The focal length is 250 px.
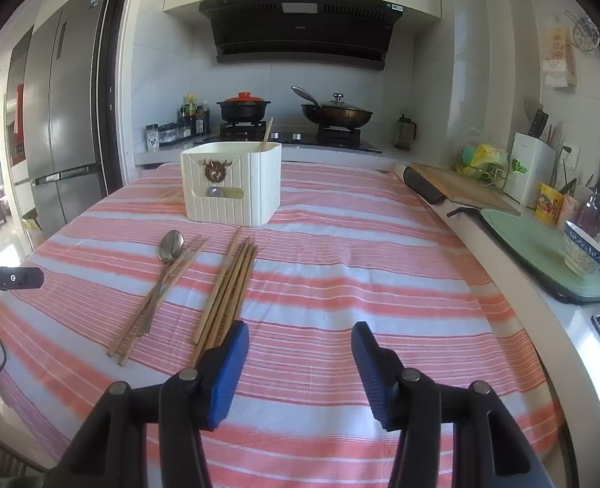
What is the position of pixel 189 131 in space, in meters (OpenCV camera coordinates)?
(-0.561, -0.582, 1.105)

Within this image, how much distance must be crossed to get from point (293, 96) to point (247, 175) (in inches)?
43.68

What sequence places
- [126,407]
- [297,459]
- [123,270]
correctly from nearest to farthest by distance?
[126,407] < [297,459] < [123,270]

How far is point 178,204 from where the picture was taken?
1.579 feet

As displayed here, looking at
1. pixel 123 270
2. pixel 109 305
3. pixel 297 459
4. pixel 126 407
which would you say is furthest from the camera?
pixel 123 270

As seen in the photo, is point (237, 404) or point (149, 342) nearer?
point (237, 404)

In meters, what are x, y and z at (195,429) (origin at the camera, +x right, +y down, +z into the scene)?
(-0.029, 0.051, 0.051)

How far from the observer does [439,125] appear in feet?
2.798

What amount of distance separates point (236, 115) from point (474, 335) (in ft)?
3.700

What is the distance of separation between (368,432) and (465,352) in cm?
14.2

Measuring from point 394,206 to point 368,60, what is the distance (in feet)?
3.251

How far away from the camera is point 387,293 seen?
0.285 meters

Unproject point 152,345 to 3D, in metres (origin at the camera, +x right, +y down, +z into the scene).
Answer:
(-0.141, 0.095, 0.194)

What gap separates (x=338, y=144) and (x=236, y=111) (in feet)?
1.546

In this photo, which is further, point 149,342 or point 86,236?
point 86,236

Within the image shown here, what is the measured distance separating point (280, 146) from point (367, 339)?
1.281 feet

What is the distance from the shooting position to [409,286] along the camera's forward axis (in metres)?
0.297

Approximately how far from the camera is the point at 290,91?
120.3cm

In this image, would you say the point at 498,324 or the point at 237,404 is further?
the point at 498,324

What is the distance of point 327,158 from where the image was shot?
2.708 feet

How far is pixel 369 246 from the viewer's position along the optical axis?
1.235ft

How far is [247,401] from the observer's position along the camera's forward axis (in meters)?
0.162

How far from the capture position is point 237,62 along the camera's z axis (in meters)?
1.117
